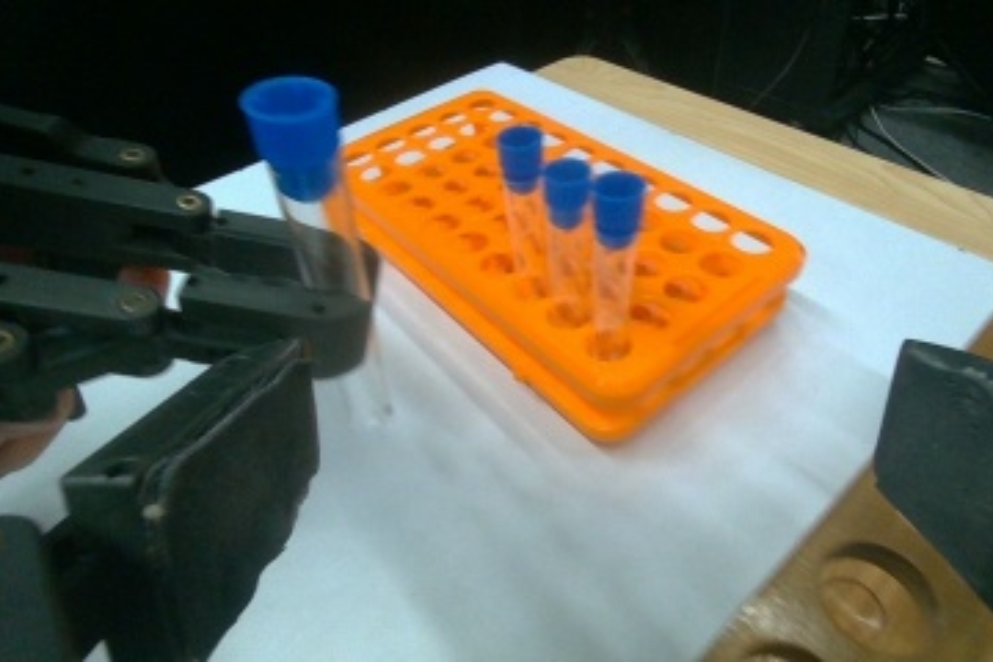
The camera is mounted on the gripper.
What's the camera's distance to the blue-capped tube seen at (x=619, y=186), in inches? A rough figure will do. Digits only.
7

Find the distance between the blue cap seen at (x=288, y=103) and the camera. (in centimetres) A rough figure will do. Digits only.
11

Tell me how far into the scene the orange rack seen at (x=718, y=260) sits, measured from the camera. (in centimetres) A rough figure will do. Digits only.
26

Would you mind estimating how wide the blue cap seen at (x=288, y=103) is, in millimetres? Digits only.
15

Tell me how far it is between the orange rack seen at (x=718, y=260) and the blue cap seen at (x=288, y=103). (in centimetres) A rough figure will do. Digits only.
20

